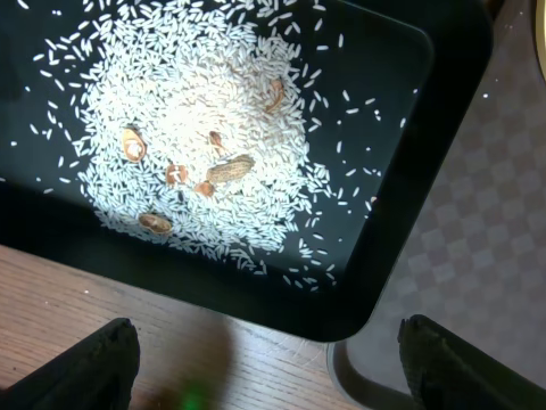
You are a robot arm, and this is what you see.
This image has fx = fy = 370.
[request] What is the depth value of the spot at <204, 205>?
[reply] Its depth is about 0.224 m.
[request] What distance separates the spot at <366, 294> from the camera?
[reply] Roughly 0.212 m from the viewpoint.
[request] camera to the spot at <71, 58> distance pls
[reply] It's roughly 0.204 m from the lens.
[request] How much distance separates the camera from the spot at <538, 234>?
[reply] Around 0.229 m.
